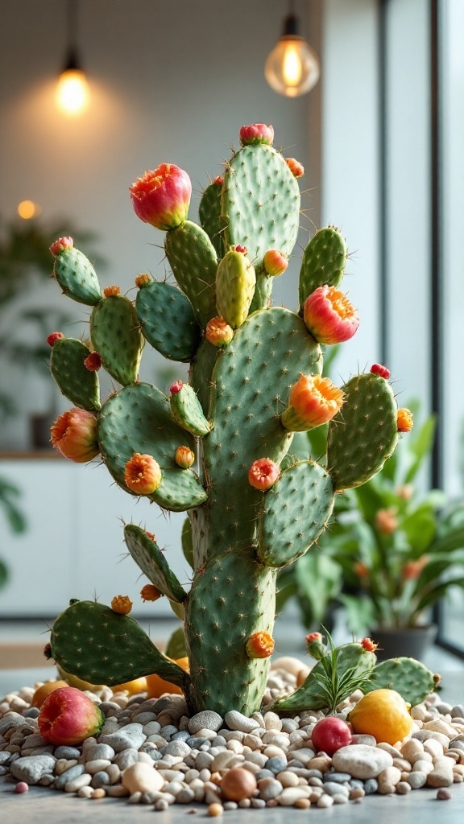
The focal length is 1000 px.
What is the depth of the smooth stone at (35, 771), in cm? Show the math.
Endpoints: (9, 770), (55, 765)
Actual size ≈ 5.0 cm
Apparent size = √((55 − 9)² + (770 − 765)²) = 46 px
Depth = focal length × actual size ÷ apparent size = 1000 × 5.0 ÷ 46 = 108.7 cm
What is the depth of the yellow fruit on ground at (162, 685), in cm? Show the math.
Endpoints: (187, 657), (149, 697)
Actual size ≈ 8.0 cm
Apparent size = √((187 − 149)² + (697 − 657)²) = 55 px
Depth = focal length × actual size ÷ apparent size = 1000 × 8.0 ÷ 55 = 145.5 cm
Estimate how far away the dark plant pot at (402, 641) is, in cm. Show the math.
Endpoints: (371, 638), (434, 633)
Actual size ≈ 20.1 cm
Apparent size = √((434 − 371)² + (638 − 633)²) = 63 px
Depth = focal length × actual size ÷ apparent size = 1000 × 20.1 ÷ 63 = 319.0 cm
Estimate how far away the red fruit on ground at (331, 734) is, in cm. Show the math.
Endpoints: (310, 737), (351, 737)
Actual size ≈ 4.6 cm
Apparent size = 351 − 310 = 41 px
Depth = focal length × actual size ÷ apparent size = 1000 × 4.6 ÷ 41 = 112.2 cm
